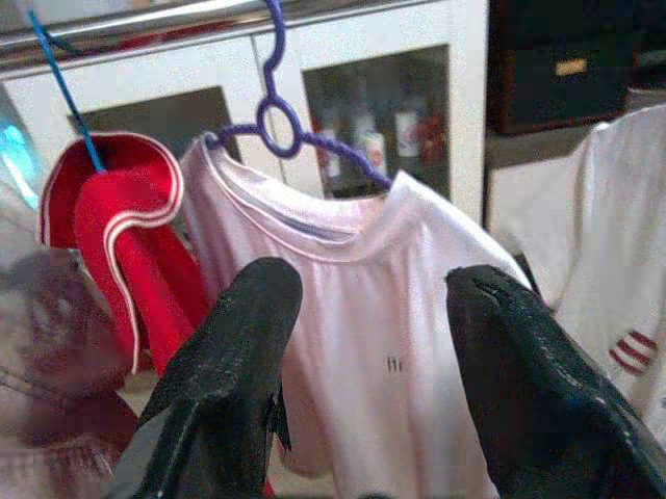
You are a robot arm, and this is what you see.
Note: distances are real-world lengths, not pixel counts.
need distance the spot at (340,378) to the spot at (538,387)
0.287m
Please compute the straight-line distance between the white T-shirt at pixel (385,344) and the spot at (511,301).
0.238m
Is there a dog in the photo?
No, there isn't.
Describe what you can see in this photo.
Several pieces of clothing hang in a row in front of a white cabinet with glass doors. A pale shirt is in the middle, with a red garment to its left and another pale garment to its right. Two dark gripper fingers reach in from the bottom of the view.
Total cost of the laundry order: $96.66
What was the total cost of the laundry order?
$96.66
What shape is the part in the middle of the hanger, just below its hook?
It is a round ring.
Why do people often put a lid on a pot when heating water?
A lid keeps the heat in, so the water boils sooner.
